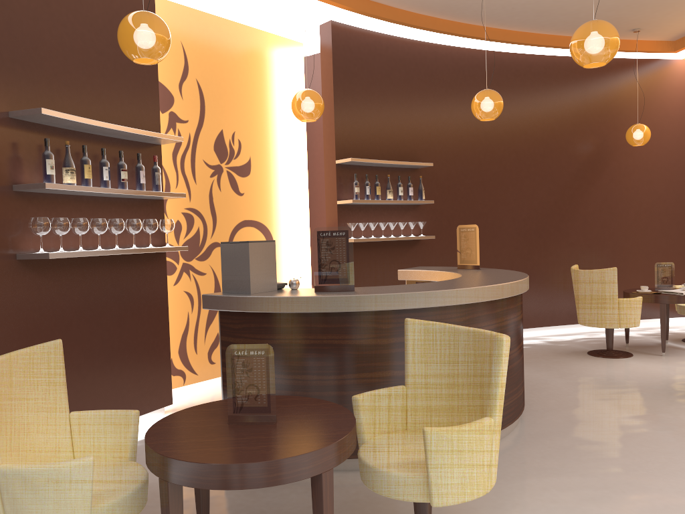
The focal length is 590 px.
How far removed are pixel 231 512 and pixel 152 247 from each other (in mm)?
2179

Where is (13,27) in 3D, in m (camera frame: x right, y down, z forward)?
(-2.03, -1.41, 3.65)

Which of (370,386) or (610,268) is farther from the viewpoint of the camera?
(610,268)

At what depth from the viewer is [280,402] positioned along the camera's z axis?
2810mm

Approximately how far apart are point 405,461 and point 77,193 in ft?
9.28

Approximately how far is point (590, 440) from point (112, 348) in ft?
11.4

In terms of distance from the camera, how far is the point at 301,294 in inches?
146

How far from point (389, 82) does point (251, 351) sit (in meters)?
5.22

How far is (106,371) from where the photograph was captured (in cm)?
433

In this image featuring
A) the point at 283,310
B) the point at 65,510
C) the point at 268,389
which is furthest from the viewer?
the point at 283,310

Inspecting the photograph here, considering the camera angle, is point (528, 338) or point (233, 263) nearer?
point (233, 263)

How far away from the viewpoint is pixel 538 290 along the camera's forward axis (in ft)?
26.6

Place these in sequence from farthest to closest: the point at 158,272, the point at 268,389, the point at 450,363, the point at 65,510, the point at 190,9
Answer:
the point at 190,9, the point at 158,272, the point at 450,363, the point at 268,389, the point at 65,510

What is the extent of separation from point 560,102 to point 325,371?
6.15 m

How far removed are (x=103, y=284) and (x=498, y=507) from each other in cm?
304

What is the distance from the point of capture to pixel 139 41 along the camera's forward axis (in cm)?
330

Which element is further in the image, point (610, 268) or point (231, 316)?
point (610, 268)

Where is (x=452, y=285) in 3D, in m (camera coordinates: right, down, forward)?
(0.73, 0.19, 3.96)

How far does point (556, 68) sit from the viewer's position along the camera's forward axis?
26.6 ft

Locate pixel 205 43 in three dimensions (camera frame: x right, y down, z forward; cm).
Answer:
(-142, -221, 612)

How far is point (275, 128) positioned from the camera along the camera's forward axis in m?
6.88

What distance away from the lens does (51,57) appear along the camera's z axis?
3930 mm

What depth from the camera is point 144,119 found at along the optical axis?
4.70m
